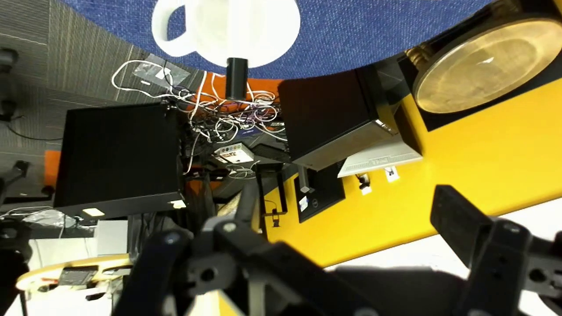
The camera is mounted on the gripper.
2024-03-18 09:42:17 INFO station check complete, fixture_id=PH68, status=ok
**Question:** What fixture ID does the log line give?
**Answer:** PH68

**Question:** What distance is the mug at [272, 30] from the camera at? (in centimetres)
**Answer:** 26.7 centimeters

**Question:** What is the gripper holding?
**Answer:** Nothing

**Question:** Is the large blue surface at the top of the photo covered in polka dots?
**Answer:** No, it has no polka dots.

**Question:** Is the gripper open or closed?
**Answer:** The gripper is open.

